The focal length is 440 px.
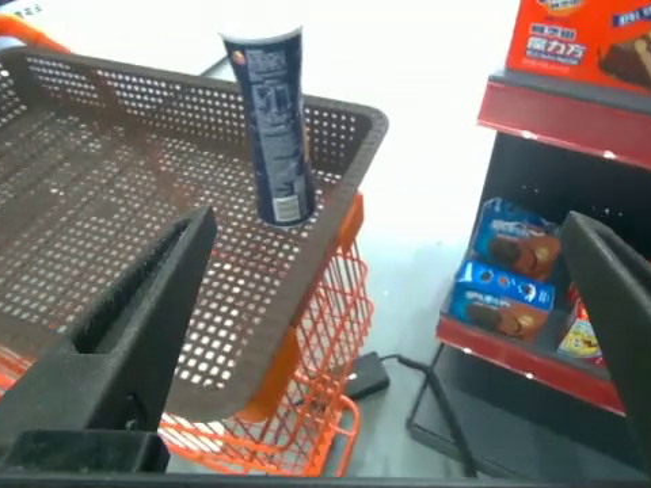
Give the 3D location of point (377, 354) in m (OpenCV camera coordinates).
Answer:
(0.137, 0.276, 1.108)

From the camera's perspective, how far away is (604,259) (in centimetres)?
10.2

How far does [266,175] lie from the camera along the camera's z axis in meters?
0.401

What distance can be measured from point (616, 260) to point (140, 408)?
108mm

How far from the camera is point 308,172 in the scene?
0.422 meters

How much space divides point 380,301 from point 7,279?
3.021ft

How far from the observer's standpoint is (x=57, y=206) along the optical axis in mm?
495

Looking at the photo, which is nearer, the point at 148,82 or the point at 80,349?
the point at 80,349

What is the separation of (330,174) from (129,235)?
0.223 meters

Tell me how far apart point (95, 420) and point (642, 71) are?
0.451 m

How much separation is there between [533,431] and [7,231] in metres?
0.969

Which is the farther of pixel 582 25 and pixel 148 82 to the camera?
pixel 148 82

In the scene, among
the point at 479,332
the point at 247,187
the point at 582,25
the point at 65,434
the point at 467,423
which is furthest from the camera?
the point at 467,423

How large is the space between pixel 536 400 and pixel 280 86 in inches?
36.09

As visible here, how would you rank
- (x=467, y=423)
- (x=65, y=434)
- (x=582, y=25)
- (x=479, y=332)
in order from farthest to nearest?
1. (x=467, y=423)
2. (x=479, y=332)
3. (x=582, y=25)
4. (x=65, y=434)

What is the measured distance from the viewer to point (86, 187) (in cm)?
51.3

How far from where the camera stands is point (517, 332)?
2.115ft

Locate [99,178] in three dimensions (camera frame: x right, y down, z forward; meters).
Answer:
(-0.253, -0.075, 0.522)

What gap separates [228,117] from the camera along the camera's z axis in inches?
20.68

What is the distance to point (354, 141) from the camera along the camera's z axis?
1.594ft

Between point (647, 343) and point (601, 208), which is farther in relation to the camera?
point (601, 208)

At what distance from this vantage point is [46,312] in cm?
40.8

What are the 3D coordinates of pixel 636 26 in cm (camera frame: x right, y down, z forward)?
(25.0, -17.5, 33.9)
